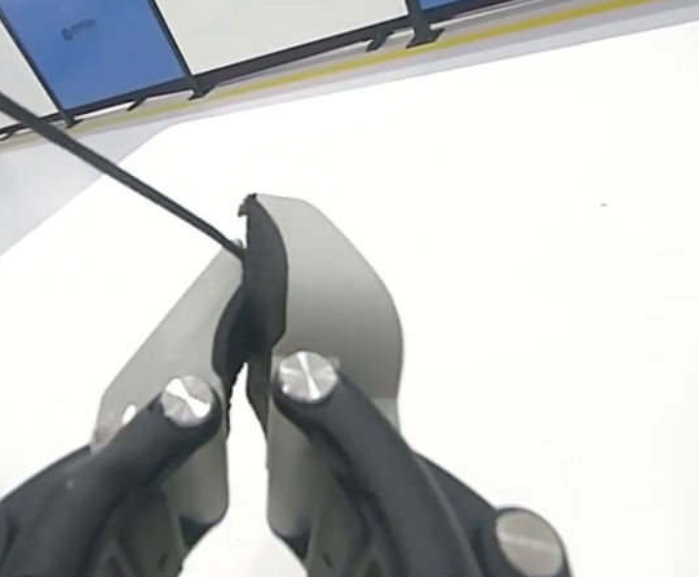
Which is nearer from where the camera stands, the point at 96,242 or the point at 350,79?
the point at 96,242

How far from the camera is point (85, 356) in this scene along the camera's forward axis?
375mm

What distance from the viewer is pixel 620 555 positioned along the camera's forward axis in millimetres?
192

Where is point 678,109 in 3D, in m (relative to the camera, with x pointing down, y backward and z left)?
(-0.106, -0.364, -0.187)

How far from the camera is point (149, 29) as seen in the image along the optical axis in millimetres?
3000

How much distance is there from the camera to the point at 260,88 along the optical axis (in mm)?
2811

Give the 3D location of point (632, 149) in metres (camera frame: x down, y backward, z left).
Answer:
(-0.080, -0.349, -0.155)

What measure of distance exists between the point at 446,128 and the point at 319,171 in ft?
0.33

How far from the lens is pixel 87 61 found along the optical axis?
10.891ft

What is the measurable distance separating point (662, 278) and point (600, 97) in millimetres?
180

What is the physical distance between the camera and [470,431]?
24.1 cm

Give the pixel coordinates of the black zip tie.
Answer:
(5, 101)

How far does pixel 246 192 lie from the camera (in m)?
0.48

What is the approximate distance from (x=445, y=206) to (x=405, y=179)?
52mm

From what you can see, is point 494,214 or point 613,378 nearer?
point 613,378

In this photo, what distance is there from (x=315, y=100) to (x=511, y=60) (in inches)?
7.69

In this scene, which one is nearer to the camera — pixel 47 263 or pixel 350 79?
pixel 47 263

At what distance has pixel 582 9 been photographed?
2.15 metres
